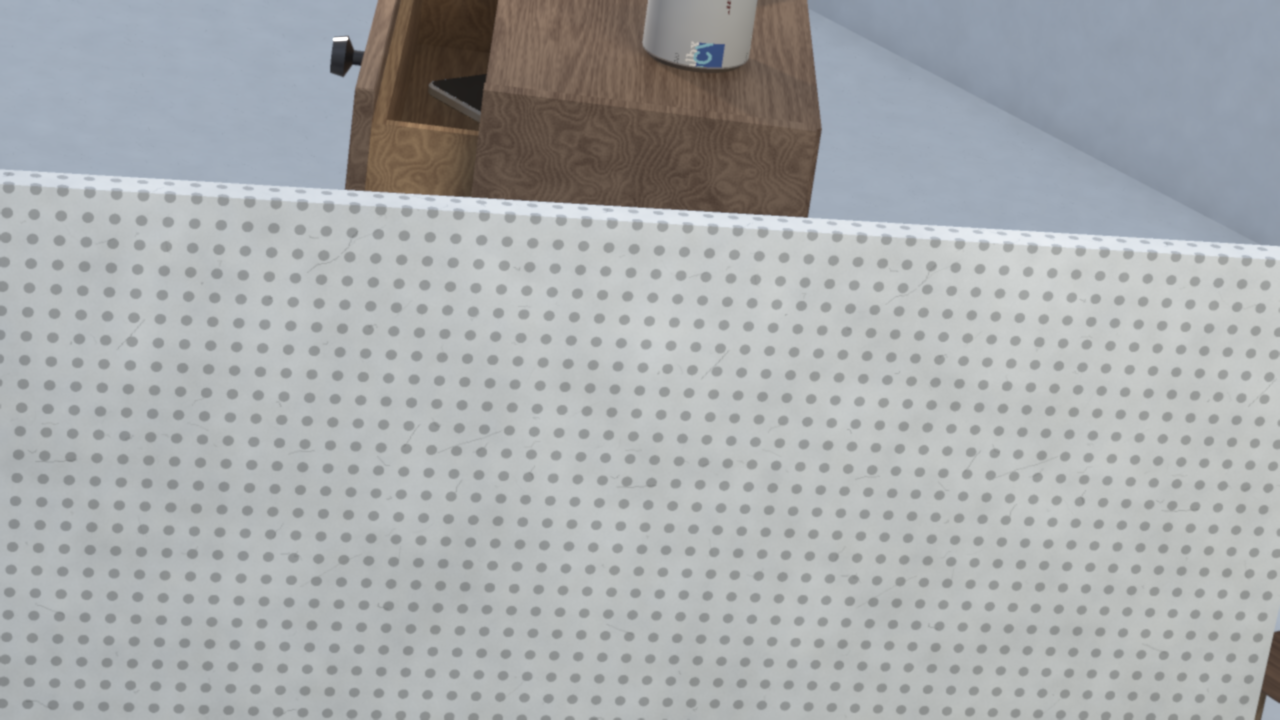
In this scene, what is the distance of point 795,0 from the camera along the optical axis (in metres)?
2.319

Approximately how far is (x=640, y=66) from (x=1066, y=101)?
4.014m

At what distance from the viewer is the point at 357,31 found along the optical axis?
6.169 meters

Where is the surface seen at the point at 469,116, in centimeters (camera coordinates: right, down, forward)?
(-11.6, -16.5, 240.0)

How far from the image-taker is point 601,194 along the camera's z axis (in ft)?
6.888

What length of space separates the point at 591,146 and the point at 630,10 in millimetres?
193

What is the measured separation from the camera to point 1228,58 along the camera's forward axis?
5.763 metres

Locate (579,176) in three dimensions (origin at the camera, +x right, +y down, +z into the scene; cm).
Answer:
(-3.6, -10.9, 209.5)

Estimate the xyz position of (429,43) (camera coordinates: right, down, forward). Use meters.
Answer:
(-0.151, -0.226, 2.532)

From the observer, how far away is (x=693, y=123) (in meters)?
2.081

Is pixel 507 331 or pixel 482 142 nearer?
pixel 507 331

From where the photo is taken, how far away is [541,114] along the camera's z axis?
2080 millimetres

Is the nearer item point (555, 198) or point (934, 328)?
point (934, 328)

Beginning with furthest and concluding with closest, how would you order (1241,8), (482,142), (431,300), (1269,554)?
(1241,8) > (482,142) > (1269,554) > (431,300)

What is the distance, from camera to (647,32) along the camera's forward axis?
2166mm

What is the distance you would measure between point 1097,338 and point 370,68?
0.503 meters

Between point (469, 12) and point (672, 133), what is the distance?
474 mm

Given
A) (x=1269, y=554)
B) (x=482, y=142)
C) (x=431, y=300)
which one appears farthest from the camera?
(x=482, y=142)

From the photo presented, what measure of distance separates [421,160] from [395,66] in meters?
0.112

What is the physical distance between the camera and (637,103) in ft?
6.849

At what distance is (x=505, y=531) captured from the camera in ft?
6.132

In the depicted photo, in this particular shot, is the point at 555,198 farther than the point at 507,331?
Yes

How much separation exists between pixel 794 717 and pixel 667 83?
41.3 centimetres
